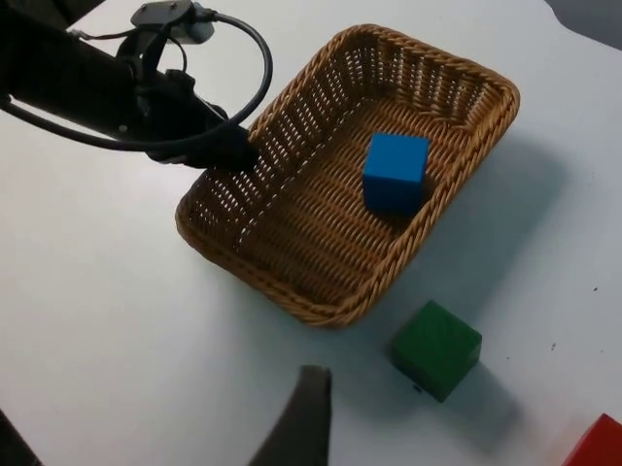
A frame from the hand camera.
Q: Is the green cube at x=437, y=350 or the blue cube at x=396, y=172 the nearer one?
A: the green cube
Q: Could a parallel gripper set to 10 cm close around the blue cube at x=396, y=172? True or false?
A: true
